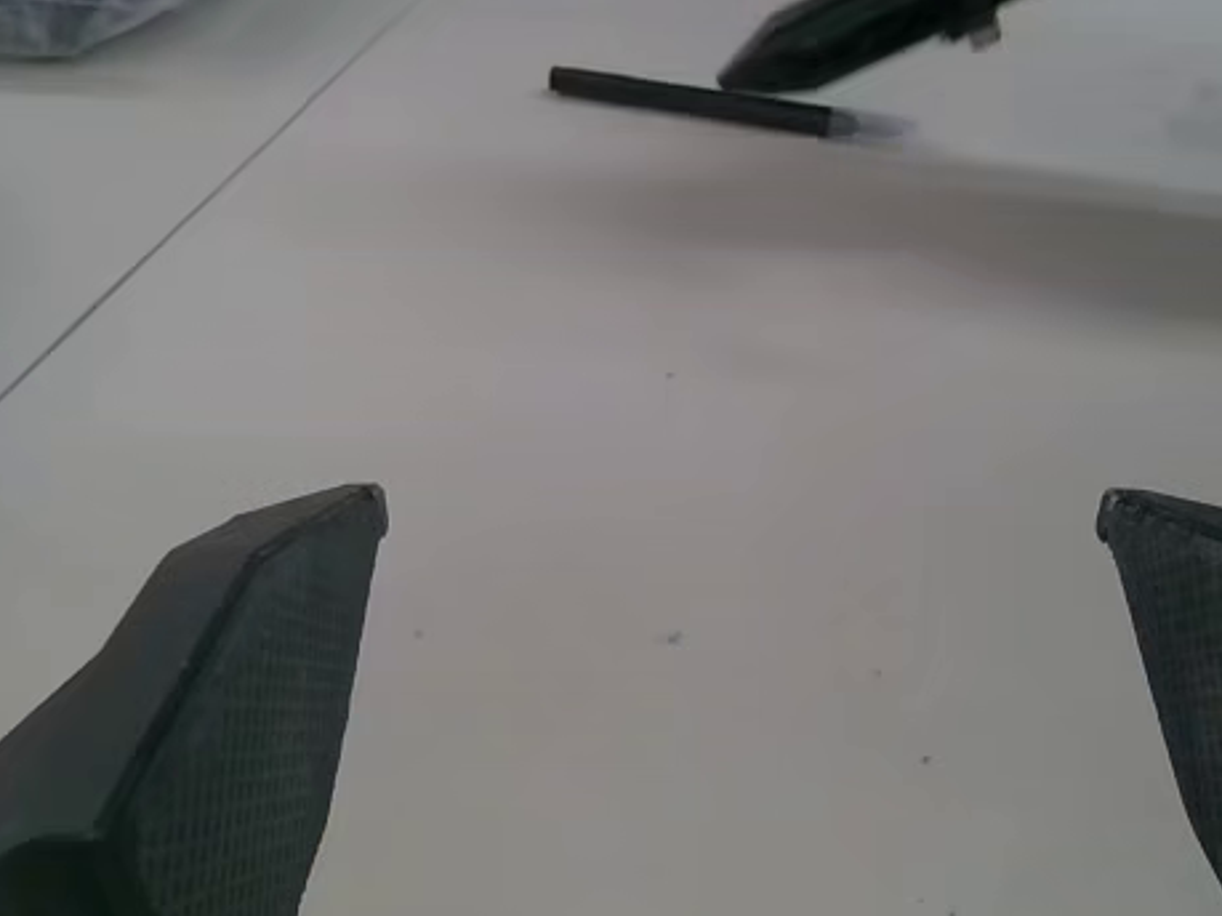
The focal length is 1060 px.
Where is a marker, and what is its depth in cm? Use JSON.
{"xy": [579, 83], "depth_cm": 41.8}
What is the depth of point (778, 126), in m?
0.397
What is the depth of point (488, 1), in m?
0.511
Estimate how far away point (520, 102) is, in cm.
42.2
